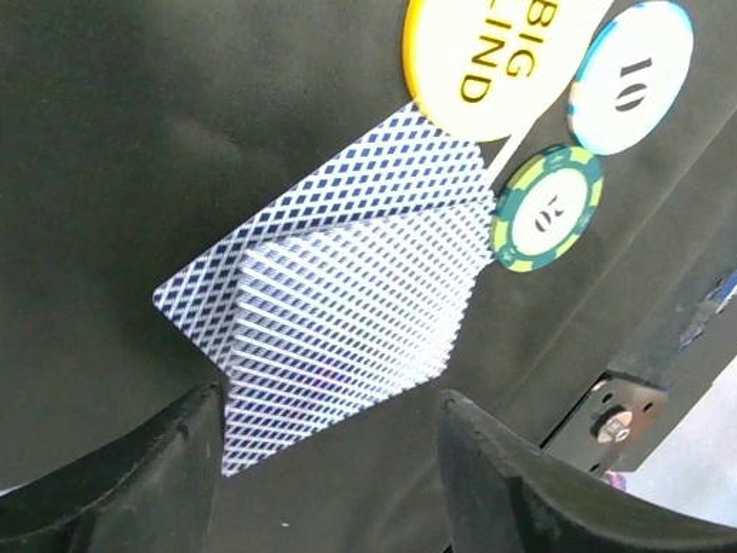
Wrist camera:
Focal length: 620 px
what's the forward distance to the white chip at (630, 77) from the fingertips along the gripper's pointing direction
7.5 cm
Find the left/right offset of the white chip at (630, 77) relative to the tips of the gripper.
8.2 cm right
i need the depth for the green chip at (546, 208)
18.1 cm
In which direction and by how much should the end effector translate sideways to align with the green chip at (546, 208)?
6.4 cm right
